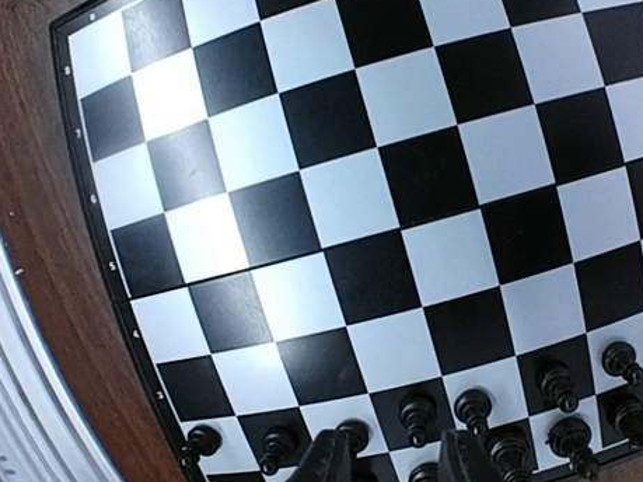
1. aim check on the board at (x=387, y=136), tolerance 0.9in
No.
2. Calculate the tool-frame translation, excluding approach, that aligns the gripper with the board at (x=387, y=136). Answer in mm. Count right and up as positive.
(-2, 37)
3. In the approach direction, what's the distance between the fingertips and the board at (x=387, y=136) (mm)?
110
